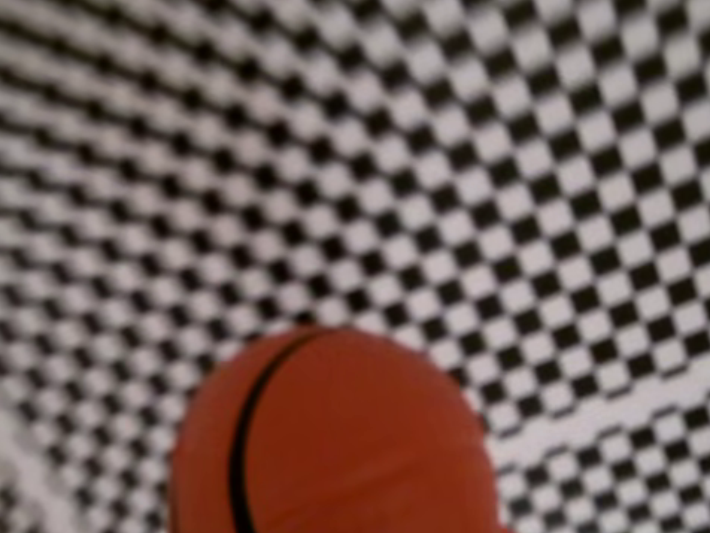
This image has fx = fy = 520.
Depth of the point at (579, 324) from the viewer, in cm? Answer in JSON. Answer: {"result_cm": 13}
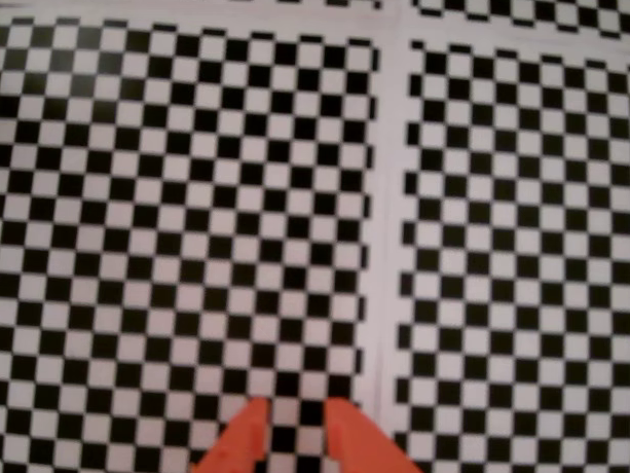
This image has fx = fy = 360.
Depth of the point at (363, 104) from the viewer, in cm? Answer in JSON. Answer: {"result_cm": 10}
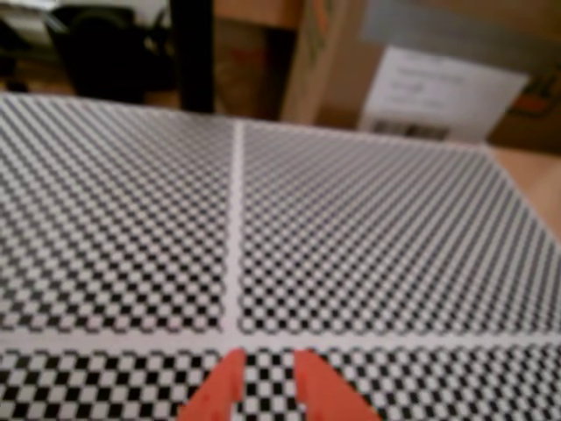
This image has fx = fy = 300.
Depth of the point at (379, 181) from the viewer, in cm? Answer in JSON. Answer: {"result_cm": 27}
